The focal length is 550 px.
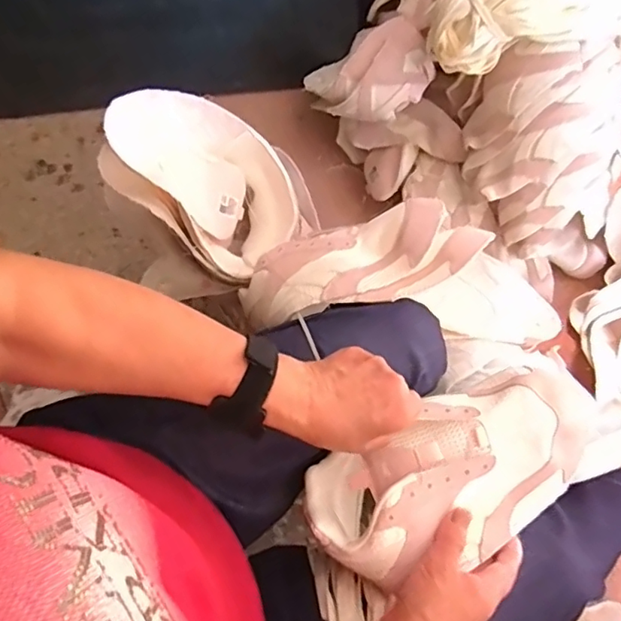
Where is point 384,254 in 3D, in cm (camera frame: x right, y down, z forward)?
(7.3, -5.5, 54.3)

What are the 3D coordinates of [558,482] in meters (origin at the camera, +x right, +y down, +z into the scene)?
(0.204, 0.141, 0.455)

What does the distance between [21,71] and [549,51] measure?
2.852 ft

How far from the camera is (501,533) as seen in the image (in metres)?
0.44

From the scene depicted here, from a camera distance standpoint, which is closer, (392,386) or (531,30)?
(392,386)

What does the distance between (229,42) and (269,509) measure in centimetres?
72.7

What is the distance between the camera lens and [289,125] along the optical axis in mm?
1004

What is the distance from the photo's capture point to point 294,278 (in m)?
0.53

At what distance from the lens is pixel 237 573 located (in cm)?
37.3

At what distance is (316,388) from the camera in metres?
0.38

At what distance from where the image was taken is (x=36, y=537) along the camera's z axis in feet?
0.61

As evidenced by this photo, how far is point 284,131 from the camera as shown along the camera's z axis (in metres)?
1.01

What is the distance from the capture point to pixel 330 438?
0.38 m

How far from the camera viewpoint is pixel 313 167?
0.99 metres

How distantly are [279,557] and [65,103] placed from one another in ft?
3.14

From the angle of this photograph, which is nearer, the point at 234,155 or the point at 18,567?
the point at 18,567

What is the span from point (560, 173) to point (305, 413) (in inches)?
20.71

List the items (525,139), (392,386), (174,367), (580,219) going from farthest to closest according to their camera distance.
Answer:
(580,219) > (525,139) > (392,386) > (174,367)

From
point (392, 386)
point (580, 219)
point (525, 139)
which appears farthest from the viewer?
point (580, 219)

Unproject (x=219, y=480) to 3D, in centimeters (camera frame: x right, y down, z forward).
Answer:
(-7.4, 13.8, 44.9)

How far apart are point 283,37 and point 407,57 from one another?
0.25m

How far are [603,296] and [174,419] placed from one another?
0.67 m

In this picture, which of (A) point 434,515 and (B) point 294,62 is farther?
(B) point 294,62
